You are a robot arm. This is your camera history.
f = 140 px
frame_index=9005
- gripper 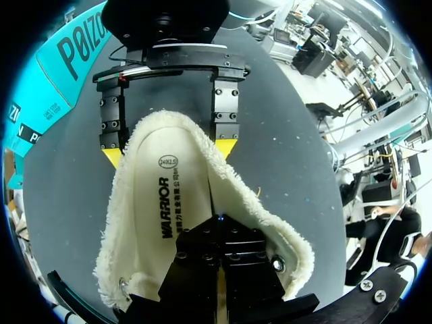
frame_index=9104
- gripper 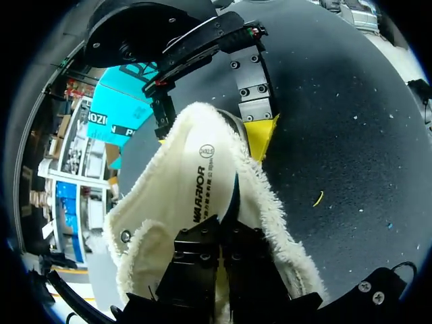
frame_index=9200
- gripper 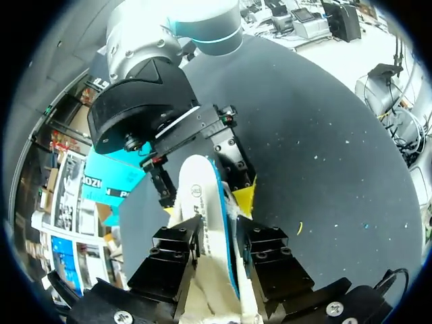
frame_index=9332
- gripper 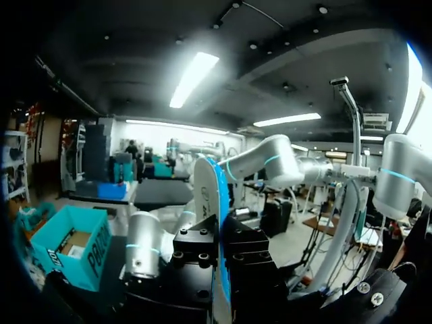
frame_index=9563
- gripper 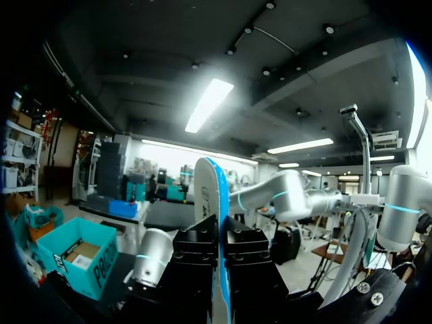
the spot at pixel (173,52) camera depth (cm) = 176.5
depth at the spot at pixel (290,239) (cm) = 183.1
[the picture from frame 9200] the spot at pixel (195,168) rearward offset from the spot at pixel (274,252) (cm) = 6.7
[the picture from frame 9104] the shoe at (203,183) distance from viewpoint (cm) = 11.7
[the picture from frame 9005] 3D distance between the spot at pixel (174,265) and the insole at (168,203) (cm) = 6.1
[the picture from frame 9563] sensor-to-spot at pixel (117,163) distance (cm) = 147.6
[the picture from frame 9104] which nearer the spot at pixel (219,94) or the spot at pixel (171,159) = spot at pixel (171,159)
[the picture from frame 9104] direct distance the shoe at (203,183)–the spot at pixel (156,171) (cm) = 4.1
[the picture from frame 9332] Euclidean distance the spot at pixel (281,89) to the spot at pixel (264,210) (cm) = 325.7
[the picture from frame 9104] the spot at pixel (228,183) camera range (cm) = 10.6
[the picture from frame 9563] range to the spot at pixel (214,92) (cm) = 179.6
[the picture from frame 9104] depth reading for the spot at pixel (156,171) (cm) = 11.3
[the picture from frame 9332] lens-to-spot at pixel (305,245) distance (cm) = 163.3
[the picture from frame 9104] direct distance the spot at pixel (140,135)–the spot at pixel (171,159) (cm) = 26.1
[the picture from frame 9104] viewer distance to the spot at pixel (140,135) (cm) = 31.6
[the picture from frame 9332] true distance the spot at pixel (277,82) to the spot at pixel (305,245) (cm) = 363.0
